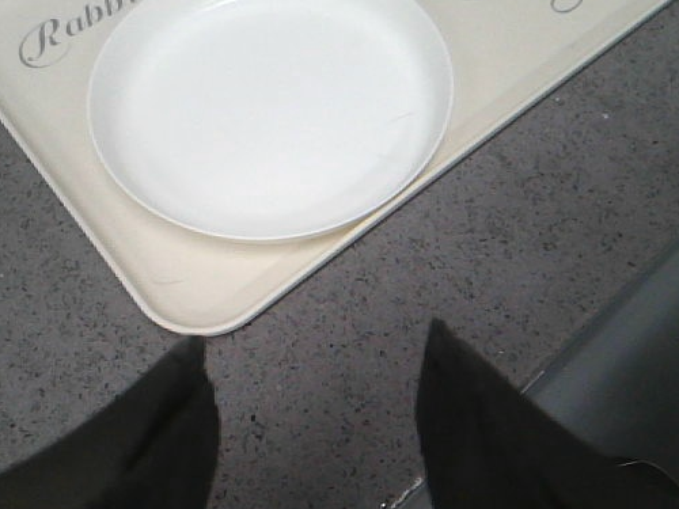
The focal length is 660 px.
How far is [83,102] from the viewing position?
0.353m

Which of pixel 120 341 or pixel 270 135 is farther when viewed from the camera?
pixel 270 135

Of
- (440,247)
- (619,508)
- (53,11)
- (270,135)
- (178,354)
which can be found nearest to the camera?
(619,508)

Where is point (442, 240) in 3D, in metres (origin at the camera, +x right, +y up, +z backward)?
(0.048, 0.006, -0.315)

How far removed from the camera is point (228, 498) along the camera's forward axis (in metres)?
0.265

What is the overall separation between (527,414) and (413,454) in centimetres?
18.8

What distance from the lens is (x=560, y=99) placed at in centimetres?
35.1

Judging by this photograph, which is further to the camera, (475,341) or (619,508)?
(475,341)

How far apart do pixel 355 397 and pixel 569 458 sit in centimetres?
20.5

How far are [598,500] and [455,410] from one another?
3.2 centimetres

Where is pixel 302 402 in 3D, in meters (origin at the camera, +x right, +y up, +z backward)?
(-0.016, -0.062, -0.281)

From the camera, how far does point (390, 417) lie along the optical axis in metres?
0.278

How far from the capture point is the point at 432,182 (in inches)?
13.00

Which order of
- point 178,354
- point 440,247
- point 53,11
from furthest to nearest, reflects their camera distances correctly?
point 53,11 → point 440,247 → point 178,354

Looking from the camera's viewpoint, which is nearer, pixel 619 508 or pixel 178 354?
pixel 619 508

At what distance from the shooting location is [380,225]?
0.319 meters

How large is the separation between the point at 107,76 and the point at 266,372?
0.584 ft

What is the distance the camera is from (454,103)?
35.0cm

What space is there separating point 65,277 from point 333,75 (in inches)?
6.76

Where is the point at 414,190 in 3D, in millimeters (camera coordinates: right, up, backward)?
(37, 31, -324)

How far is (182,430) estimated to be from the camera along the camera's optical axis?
9.7cm

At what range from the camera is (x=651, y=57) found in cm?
36.2

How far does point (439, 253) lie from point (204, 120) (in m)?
0.141
